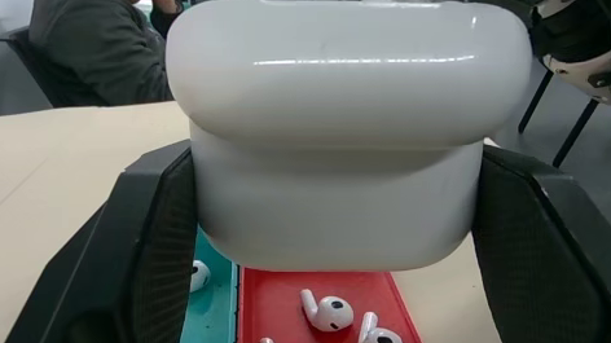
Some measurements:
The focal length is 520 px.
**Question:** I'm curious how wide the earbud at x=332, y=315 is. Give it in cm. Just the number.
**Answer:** 1.7

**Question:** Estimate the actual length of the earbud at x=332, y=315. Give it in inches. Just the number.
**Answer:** 1.0

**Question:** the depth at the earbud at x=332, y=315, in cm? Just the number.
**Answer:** 24.8

